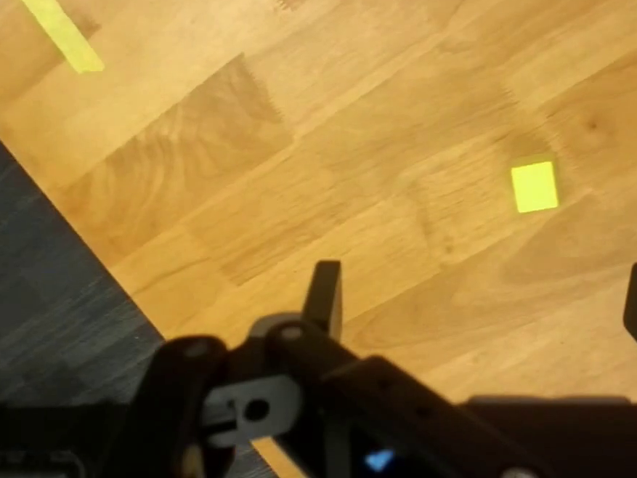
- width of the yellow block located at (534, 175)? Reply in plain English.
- The yellow block located at (534, 175) is roughly 2.9 cm across.
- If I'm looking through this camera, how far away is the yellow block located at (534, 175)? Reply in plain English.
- The depth of the yellow block located at (534, 175) is 37.2 cm.
